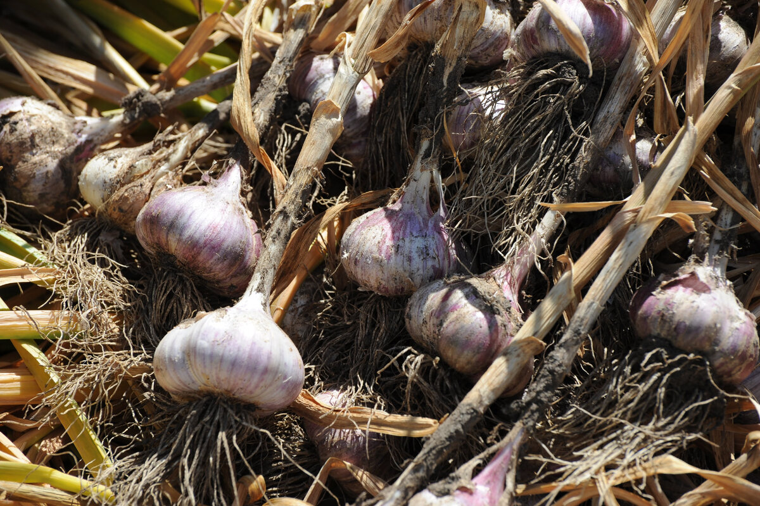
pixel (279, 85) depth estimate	39.2 centimetres
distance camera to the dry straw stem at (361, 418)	32.2 centimetres
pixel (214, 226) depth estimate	34.4 centimetres
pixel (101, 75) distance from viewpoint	45.3 centimetres
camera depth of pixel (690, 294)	30.2 centimetres
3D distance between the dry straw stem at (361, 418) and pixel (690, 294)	12.5 centimetres
